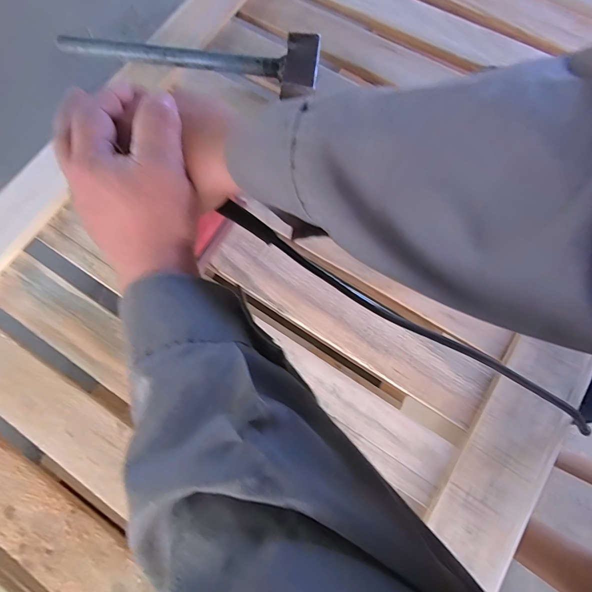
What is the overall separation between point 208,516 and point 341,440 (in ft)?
0.258

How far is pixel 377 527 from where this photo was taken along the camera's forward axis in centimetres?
17.1

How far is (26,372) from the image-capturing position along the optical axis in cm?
38.4

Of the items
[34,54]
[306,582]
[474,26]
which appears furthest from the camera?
[34,54]

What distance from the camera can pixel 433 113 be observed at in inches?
8.19

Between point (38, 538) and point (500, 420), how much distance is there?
433mm

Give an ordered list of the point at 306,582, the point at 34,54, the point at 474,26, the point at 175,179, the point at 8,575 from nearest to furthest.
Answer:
the point at 306,582, the point at 175,179, the point at 8,575, the point at 474,26, the point at 34,54

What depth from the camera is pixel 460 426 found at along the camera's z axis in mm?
354

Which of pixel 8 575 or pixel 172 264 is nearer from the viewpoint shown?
pixel 172 264

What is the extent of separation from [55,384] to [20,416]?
0.042 meters

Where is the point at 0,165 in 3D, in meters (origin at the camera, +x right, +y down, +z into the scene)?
(-1.004, -0.445, 1.282)

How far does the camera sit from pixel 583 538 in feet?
2.732

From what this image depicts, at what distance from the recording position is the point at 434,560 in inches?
7.07

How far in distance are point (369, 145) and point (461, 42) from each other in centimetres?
38.7

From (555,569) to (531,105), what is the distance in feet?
2.128

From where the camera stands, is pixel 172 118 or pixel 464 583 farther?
pixel 172 118

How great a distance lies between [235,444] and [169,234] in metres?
0.137

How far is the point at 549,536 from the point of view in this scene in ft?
1.855

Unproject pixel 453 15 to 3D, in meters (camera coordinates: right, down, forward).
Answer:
(0.210, -0.373, 0.501)

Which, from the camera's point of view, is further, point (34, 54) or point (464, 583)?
point (34, 54)

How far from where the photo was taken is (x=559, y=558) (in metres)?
0.541

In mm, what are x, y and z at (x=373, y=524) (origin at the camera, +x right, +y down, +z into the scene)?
(35, 103, 170)

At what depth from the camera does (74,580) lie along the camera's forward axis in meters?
0.330
